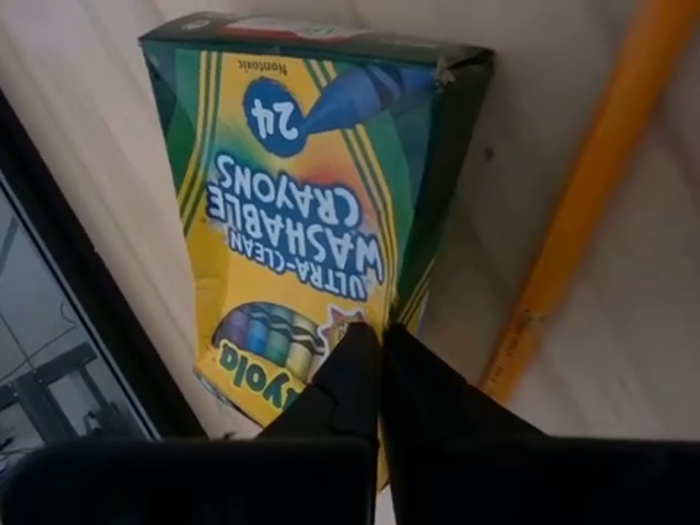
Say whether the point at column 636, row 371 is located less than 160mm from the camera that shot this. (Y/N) Y.
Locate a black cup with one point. No black cup in view, so I can't say.
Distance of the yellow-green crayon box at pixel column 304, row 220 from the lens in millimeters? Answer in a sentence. I'd say 104mm.
